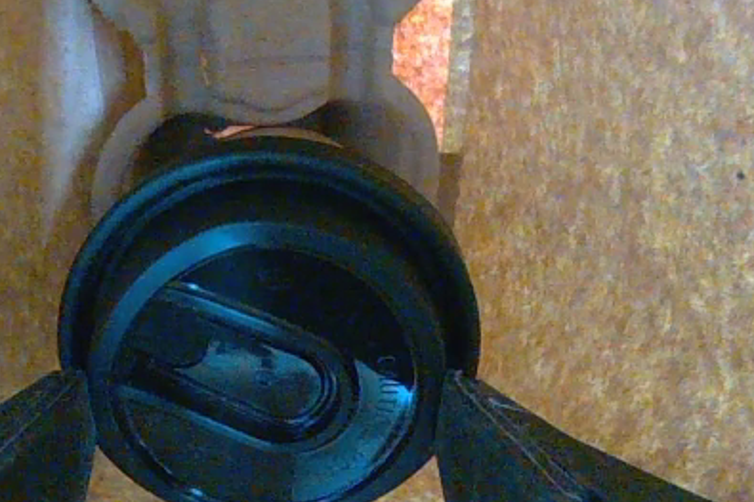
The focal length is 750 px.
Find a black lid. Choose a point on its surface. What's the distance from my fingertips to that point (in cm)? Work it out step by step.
Where the fingertips would meet: pixel (252, 363), depth ≈ 14.9 cm
Black lid: pixel (268, 310), depth ≈ 14.2 cm
Ahead = object depth − fingertip depth = 14.2 − 14.9 = -0.7 cm
Right of the fingertips ≈ 0.3 cm
Down from the fingertips ≈ -1.1 cm
Straight-line distance = √(ahead² + right² + down²) = √((-0.7)² + 0.3² + (-1.1)²) = 1.3 cm
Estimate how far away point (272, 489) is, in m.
0.15
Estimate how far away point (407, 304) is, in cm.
14.0
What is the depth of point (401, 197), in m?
0.14
